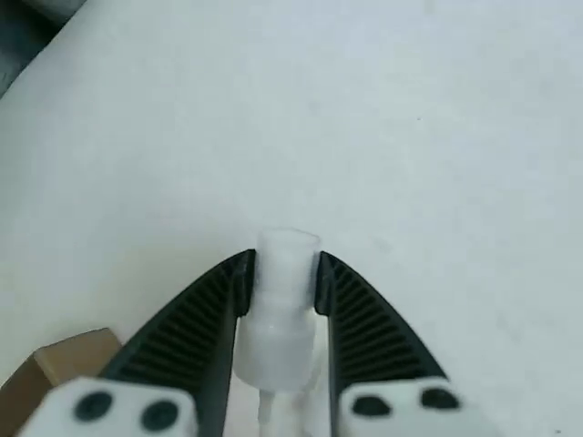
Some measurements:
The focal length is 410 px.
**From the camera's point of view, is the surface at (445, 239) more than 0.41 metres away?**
no

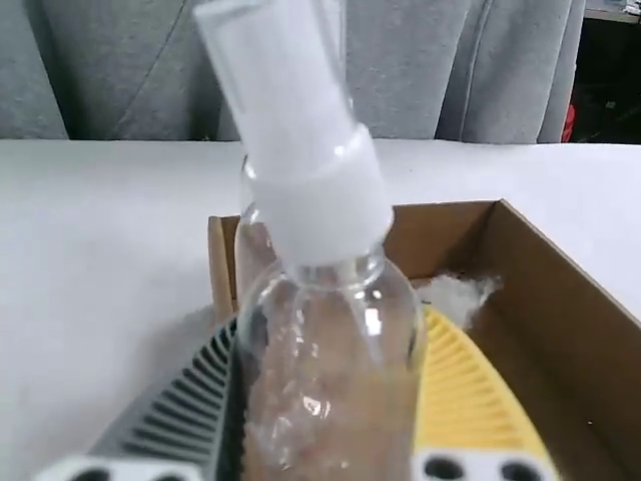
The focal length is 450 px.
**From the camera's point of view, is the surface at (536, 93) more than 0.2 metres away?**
yes

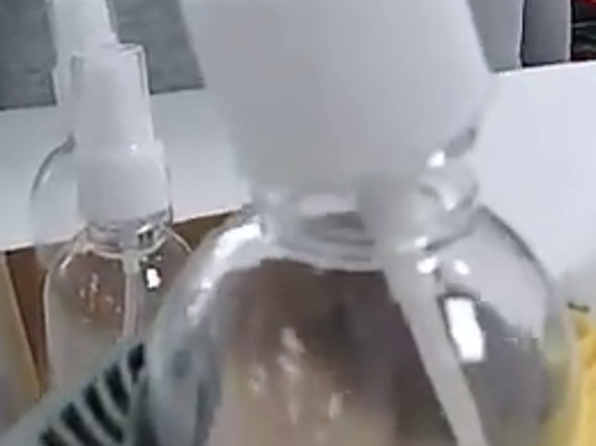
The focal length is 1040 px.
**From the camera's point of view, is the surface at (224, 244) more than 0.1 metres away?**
yes

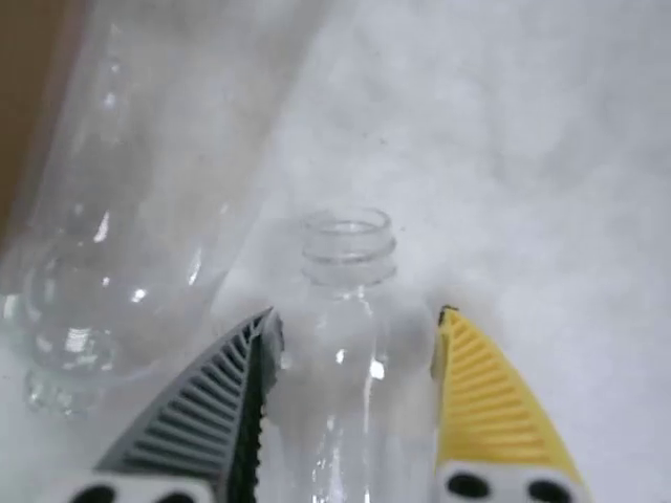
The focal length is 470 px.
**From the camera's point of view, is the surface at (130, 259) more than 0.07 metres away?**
yes

